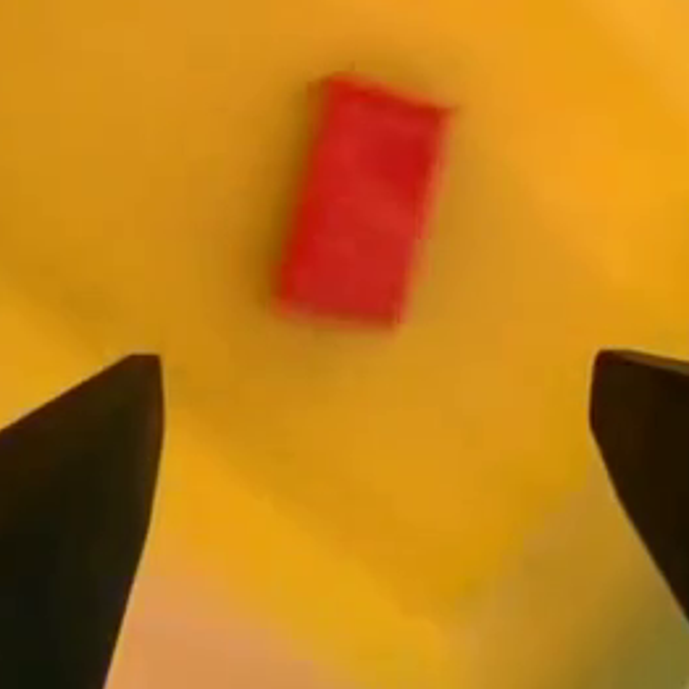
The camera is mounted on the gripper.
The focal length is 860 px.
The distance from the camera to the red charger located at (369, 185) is 22 cm.
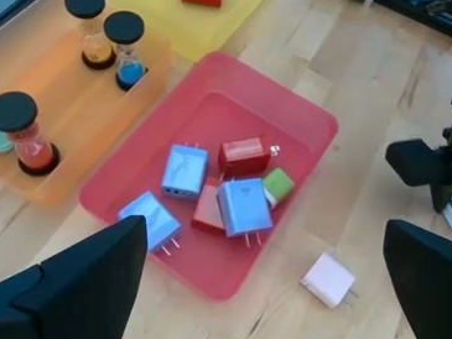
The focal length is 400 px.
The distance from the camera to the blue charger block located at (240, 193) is 43 cm.
